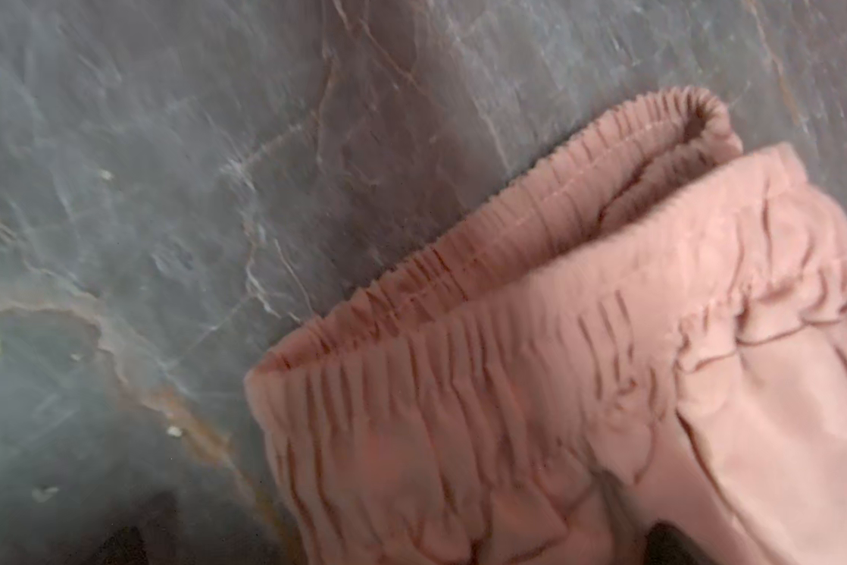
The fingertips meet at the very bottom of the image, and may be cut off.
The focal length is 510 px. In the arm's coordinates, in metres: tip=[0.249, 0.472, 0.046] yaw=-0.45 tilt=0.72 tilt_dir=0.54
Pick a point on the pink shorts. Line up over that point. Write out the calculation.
Pink shorts: at (655, 323)
Going straight down, the gripper lands at: (380, 562)
Error right in the image ~ 0.048 m
Error up in the image ~ 0.040 m
Image right, in the arm's axes = (cos(yaw), sin(yaw)) = (cos(-0.45), sin(-0.45)) = (0.900, -0.435)
Image up, in the arm's axes = (-sin(yaw), cos(yaw)) = (0.435, 0.900)
Move = error right * image right + error up * image up = 0.048 * (0.900, -0.435) + 0.040 * (0.435, 0.900) = (0.061, 0.015) m
New position = tip + move = (0.249, 0.472) + (0.061, 0.015) = (0.310, 0.487) m
Length of the move = sqrt(0.061**2 + 0.015**2) = 0.063 m
Lined up to begin with (within 0.02 m)? 0.063 >= 0.02, so no
